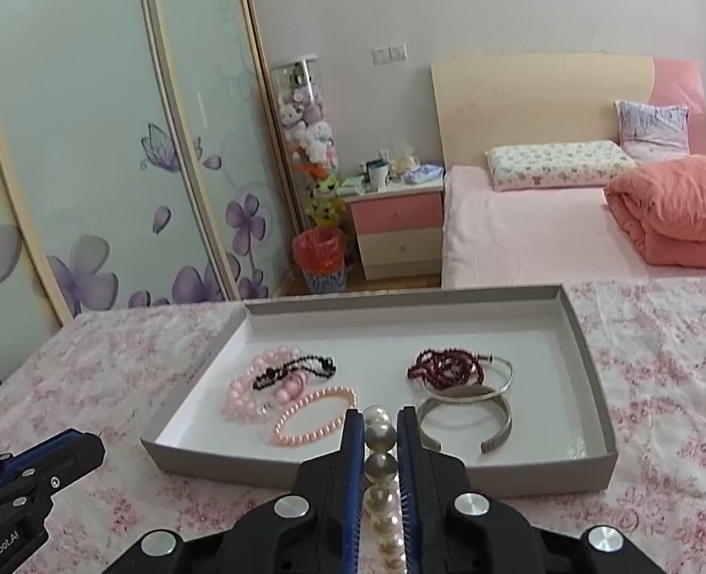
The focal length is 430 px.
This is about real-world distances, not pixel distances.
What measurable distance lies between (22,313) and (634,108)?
8.089ft

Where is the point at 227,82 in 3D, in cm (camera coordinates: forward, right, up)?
(182.1, -59.5, 96.2)

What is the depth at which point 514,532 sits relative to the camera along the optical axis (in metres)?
0.064

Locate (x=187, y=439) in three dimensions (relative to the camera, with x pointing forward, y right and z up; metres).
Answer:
(0.324, -0.138, -0.123)

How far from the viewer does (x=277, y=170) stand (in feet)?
7.555

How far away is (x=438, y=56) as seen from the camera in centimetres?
193.7

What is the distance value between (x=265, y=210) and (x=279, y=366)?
186.2 centimetres

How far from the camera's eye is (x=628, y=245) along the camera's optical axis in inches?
43.34

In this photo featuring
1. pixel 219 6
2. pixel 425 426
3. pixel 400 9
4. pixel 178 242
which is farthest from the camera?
pixel 400 9

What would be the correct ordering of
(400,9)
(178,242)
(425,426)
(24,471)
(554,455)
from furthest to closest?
(400,9), (178,242), (425,426), (554,455), (24,471)

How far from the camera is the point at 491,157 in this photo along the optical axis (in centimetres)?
184.5

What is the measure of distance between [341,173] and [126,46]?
135.8 cm

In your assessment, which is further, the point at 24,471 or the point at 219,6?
the point at 219,6

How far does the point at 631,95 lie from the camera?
1.693m

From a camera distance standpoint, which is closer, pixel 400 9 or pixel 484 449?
pixel 484 449

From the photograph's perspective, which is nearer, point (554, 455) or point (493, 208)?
point (554, 455)

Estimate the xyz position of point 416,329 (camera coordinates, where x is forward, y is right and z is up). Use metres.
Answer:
(0.401, 0.060, -0.040)

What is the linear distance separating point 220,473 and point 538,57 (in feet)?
7.197

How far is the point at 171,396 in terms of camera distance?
12.98 inches

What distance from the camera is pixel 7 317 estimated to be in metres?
0.771

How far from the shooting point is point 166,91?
141.1cm

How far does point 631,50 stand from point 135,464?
2499 mm

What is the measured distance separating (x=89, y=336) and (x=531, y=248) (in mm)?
1134
